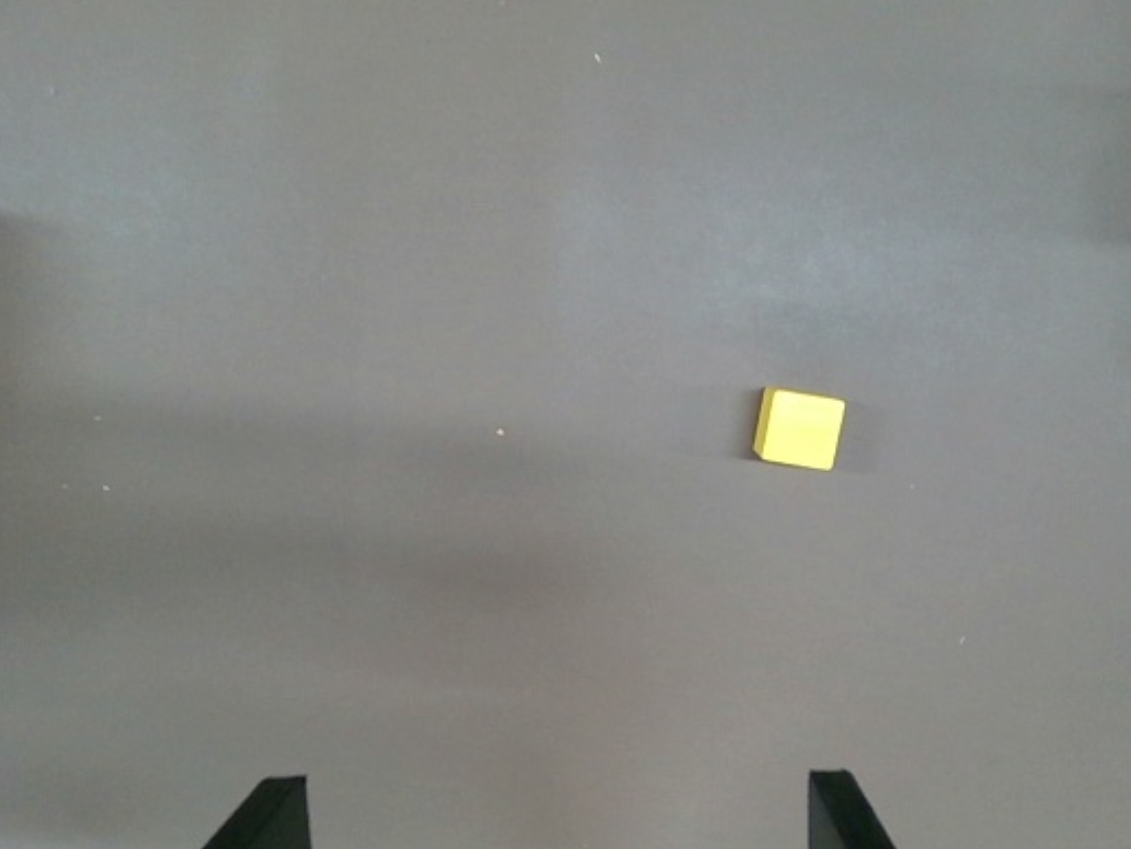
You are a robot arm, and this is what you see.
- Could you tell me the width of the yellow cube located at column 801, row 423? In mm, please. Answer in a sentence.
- From the image, the width of the yellow cube located at column 801, row 423 is estimated at 54 millimetres.
